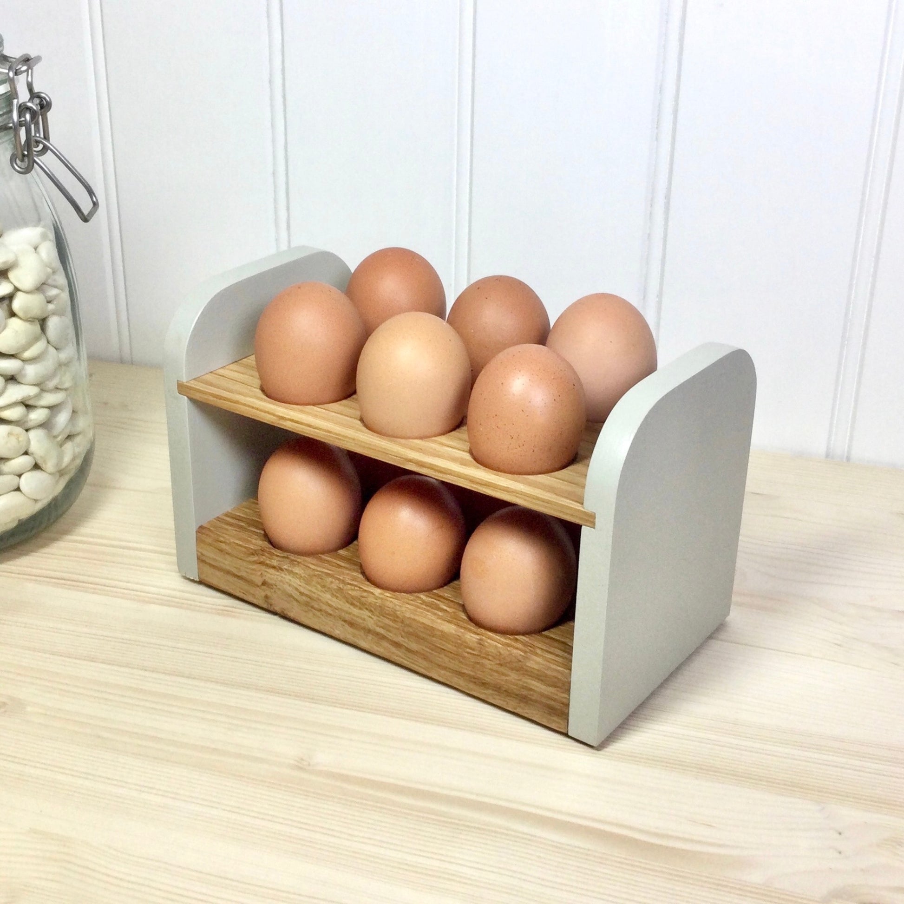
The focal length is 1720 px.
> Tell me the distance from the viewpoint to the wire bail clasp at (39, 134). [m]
0.736
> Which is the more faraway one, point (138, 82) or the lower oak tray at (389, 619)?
point (138, 82)
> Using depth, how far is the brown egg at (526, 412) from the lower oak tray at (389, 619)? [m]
0.108
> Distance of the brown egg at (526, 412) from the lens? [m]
0.617
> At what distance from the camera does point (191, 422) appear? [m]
0.703
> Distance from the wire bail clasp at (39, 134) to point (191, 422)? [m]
0.146
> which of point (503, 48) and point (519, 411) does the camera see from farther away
point (503, 48)
